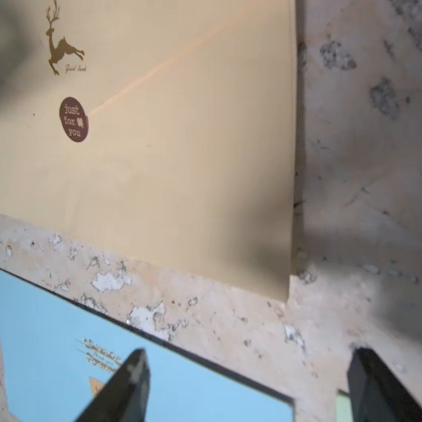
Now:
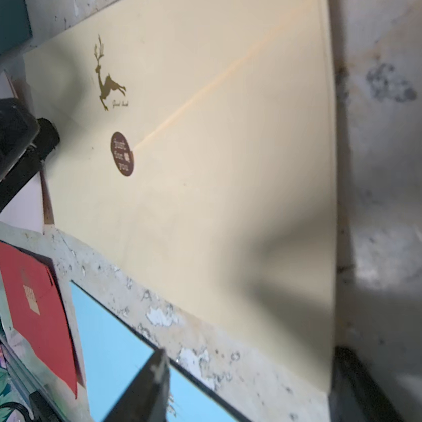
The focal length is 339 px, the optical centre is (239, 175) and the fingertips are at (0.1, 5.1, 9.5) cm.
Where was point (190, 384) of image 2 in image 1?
[146, 342]
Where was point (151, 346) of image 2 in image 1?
[99, 315]
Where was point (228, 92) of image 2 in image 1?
[201, 59]
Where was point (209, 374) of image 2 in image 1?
[163, 326]
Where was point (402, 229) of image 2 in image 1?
[342, 166]
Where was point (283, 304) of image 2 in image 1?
[247, 242]
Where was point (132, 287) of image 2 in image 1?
[76, 257]
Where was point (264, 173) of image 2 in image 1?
[232, 131]
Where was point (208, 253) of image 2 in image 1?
[170, 209]
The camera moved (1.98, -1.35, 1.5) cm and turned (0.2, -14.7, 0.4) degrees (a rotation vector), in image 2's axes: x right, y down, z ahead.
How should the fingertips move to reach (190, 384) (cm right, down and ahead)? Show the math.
In image 1: (146, 342)
Lens distortion: small
Without the rotation = (146, 342) rotated by (-0.2, 14.7, -0.4) degrees = (236, 338)
Shift in x = 236 − 190 = 46 px
Pixels from centre = 236 − 239 = -3 px
Depth = (focal length × move right − pixels from centre × move ahead) ÷ shift = (339 × 1.98 − (-3) × 1.5) ÷ 46 = (671.22 − (-4.5)) ÷ 46 = 675.72 ÷ 46 = 14.7 cm
Right of the camera ≈ -2.1 cm
Down from the camera ≈ 8.5 cm
Offset = (right, down, depth) − fingertips = (-2.1, 8.5, 14.7) − (0.1, 5.1, 9.5) = (-2.2, 3.4, 5.2) cm
Between the fingers? no
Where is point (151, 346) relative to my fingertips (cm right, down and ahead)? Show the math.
In image 1: (99, 315)
Lens distortion: small
Without the rotation = (99, 315) rotated by (-0.2, 14.7, -0.4) degrees = (194, 308)
Shift in x = 194 − 151 = 43 px
Pixels from centre = 194 − 239 = -45 px
Depth = (focal length × move right − pixels from centre × move ahead) ÷ shift = (339 × 1.98 − (-45) × 1.5) ÷ 43 = (671.22 − (-67.5)) ÷ 43 = 738.72 ÷ 43 = 17.2 cm
Right of the camera ≈ -4.5 cm
Down from the camera ≈ 8.1 cm
Offset = (right, down, depth) − fingertips = (-4.5, 8.1, 17.2) − (0.1, 5.1, 9.5) = (-4.6, 3.0, 7.7) cm
Between the fingers? no
